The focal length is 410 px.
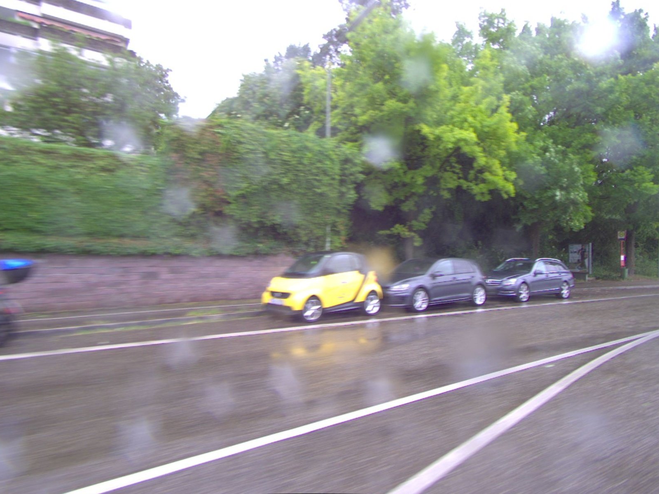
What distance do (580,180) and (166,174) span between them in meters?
17.6

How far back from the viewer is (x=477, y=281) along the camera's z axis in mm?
12280

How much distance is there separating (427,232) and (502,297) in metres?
10.5

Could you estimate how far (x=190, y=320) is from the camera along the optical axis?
837 cm

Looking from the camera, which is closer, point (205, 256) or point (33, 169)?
point (33, 169)

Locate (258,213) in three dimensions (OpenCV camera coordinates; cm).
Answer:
(-212, -97, 1199)

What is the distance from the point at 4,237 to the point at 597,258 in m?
37.7

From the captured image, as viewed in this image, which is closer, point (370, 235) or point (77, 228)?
point (77, 228)

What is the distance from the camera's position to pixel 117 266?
9.92m

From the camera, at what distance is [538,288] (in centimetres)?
1455

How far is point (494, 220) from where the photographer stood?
23.6 meters

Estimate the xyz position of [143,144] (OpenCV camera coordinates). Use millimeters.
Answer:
(-5603, -2958, 12013)

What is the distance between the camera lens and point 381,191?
16.5m

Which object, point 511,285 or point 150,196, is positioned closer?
point 150,196

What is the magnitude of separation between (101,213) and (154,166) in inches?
69.7

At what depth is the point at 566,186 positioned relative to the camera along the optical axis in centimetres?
1721

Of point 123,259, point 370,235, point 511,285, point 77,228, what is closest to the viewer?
point 77,228

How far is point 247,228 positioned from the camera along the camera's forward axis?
12.2 metres

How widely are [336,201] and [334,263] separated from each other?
4147 mm

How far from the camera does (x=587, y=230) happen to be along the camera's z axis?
115 feet

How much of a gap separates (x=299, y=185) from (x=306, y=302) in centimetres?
495

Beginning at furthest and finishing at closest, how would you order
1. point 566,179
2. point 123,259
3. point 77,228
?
point 566,179 > point 123,259 > point 77,228

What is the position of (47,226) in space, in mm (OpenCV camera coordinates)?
(-6300, -437, 8874)
